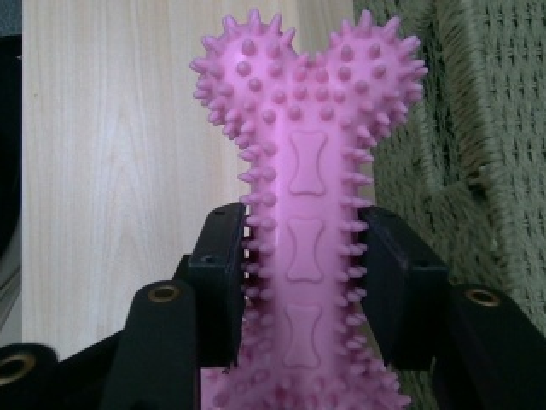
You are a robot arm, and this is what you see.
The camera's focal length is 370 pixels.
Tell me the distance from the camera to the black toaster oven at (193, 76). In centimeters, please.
not in this picture
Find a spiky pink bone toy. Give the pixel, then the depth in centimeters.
(304, 212), 7.6 centimeters
